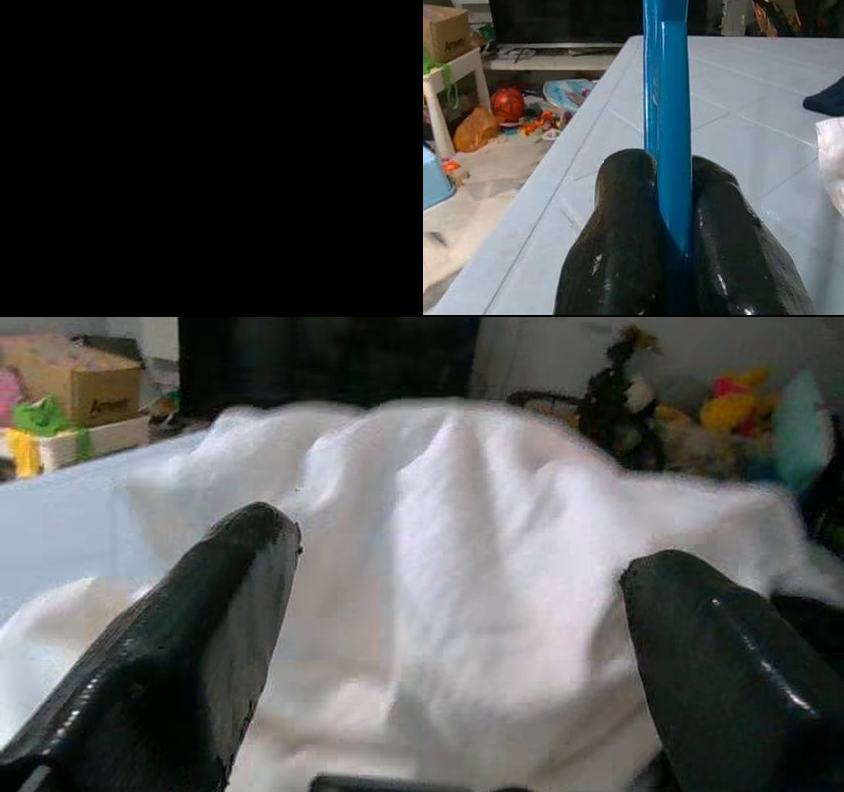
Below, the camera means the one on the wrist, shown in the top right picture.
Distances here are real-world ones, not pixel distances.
**Question:** How far is it from the spot at (x=716, y=263) over to the spot at (x=778, y=265)?
**Answer:** 1.0 cm

**Question:** Which is the far one, the spot at (x=642, y=199) or the spot at (x=834, y=274)?
**Answer:** The spot at (x=834, y=274)

**Question:** Please tell me the depth of the spot at (x=805, y=205) as seen from the camera.
**Answer:** 29.5 cm

**Question:** Need depth of the spot at (x=778, y=265) from the camera.
**Answer:** 6.2 cm

